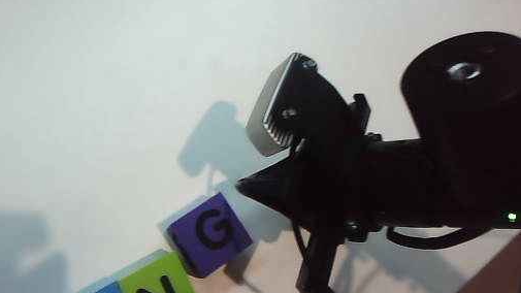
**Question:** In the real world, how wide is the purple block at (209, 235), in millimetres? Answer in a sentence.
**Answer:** The width of the purple block at (209, 235) is 53 mm.

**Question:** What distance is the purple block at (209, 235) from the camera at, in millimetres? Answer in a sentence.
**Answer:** Along the camera's viewing axis, the purple block at (209, 235) is 379 mm out.

